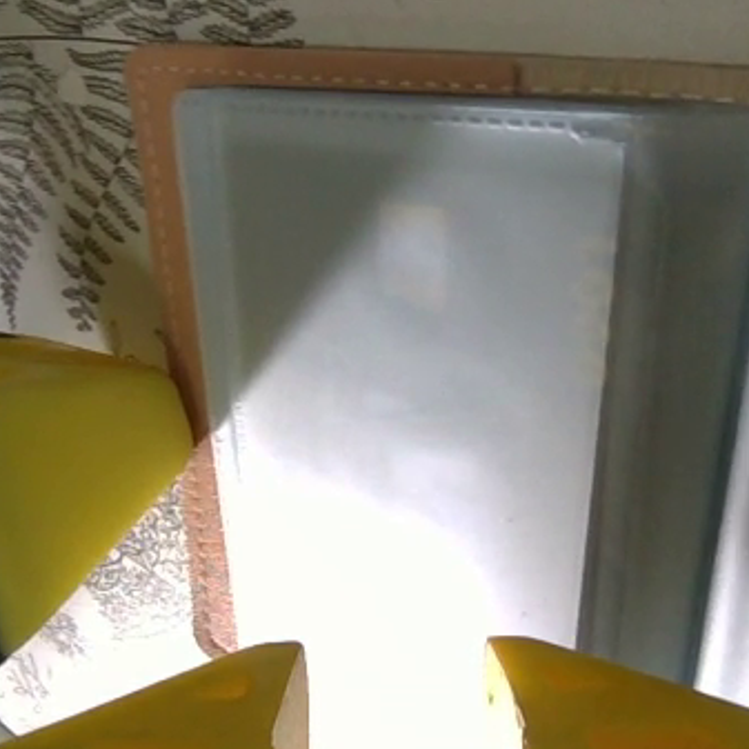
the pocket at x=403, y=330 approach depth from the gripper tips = 0.020 m
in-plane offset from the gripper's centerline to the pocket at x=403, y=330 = 0.001 m to the right, then 0.032 m up
